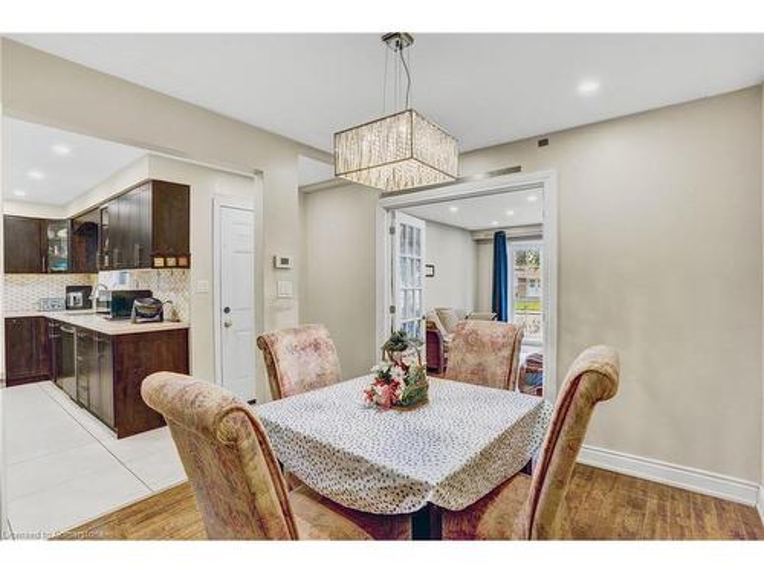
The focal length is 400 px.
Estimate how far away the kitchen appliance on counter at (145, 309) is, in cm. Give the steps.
Endpoints: (131, 310), (163, 310)
True size ≈ 30.0 cm
Apparent size = 163 − 131 = 32 px
Depth = focal length × true size ÷ apparent size = 400 × 30.0 ÷ 32 = 375.0 cm
